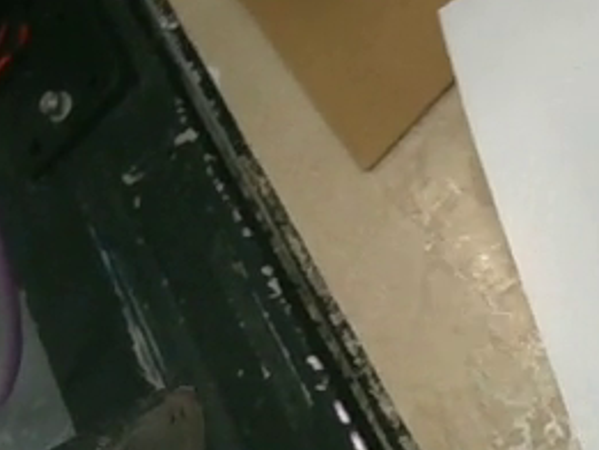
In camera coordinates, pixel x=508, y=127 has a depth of 30.4 centimetres.
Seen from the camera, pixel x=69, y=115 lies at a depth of 43.6 centimetres.
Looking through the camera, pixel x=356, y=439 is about 32.9 centimetres away.
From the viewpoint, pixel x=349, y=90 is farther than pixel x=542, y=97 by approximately 4.7 centimetres.
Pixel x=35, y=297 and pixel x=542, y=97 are 24.0 centimetres apart.
